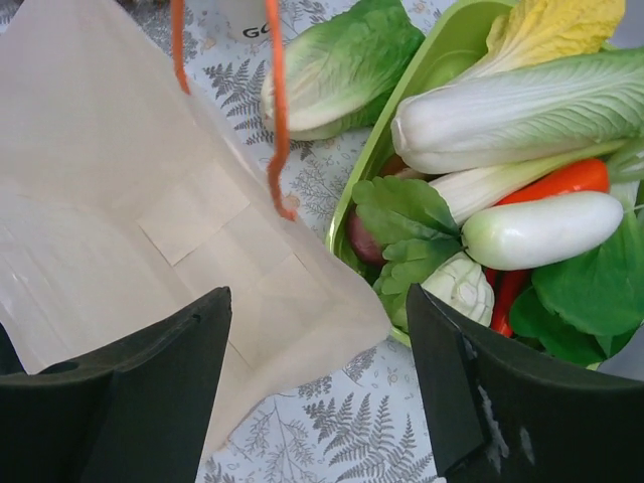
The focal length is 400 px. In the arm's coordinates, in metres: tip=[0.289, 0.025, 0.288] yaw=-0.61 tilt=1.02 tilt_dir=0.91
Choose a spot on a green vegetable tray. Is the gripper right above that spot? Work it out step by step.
Green vegetable tray: pixel (453, 47)
Spot straight below the gripper: (300, 302)
Gap right in the image ≈ 0.168 m
Gap up in the image ≈ 0.282 m
Image right, in the arm's axes = (cos(yaw), sin(yaw)) = (cos(-0.61), sin(-0.61)) = (0.820, -0.573)
Image up, in the arm's axes = (-sin(yaw), cos(yaw)) = (0.573, 0.820)
Move = gap right × image right + gap up × image up = 0.168 × (0.820, -0.573) + 0.282 × (0.573, 0.820) = (0.299, 0.135) m
Target = tip + move = (0.289, 0.025) + (0.299, 0.135) = (0.588, 0.160) m
Length of the move = √(0.299² + 0.135²) = 0.328 m
Lined up (within 0.02 m)? 0.328 ≥ 0.02, so no
